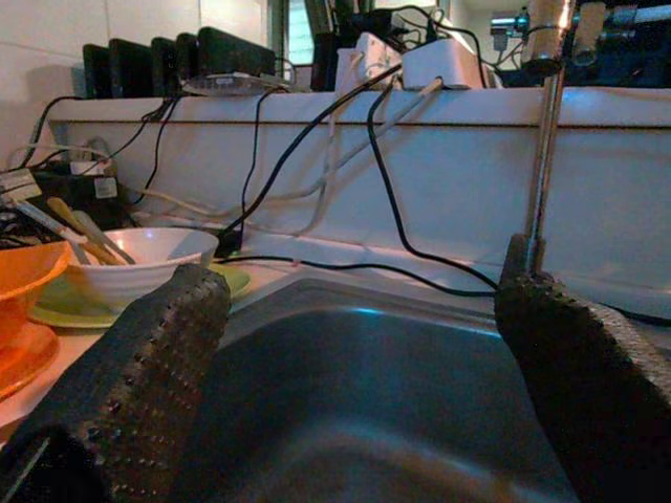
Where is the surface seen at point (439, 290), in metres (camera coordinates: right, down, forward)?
(0.129, 0.055, 0.509)

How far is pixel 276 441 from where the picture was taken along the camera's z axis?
0.451 m

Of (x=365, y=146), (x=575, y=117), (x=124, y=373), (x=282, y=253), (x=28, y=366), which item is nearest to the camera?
(x=124, y=373)

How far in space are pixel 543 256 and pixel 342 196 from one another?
0.835 feet

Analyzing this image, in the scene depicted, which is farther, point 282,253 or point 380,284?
point 282,253

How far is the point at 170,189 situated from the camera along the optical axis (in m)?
0.718

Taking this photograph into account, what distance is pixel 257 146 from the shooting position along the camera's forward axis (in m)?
0.605

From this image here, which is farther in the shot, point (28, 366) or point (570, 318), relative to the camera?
point (28, 366)

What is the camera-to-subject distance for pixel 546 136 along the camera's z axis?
0.389 metres

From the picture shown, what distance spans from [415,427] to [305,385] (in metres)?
0.131

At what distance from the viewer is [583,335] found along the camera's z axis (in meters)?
0.075

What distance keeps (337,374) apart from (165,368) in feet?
1.403

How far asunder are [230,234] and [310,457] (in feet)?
1.085

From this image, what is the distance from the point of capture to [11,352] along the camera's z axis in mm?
311

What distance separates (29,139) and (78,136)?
0.083 meters

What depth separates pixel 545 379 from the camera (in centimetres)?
8.3

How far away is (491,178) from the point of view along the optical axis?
18.17 inches

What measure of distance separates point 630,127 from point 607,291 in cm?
16.7

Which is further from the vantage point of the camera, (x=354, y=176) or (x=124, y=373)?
(x=354, y=176)

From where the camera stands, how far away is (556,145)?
43.4 centimetres

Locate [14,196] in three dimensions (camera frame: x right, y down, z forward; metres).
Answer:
(-0.508, -0.077, 0.669)

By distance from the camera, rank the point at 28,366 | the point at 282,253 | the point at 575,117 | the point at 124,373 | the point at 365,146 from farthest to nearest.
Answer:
the point at 282,253 > the point at 365,146 > the point at 575,117 > the point at 28,366 > the point at 124,373

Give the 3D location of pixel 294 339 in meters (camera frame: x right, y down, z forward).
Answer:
(-0.042, 0.101, 0.454)
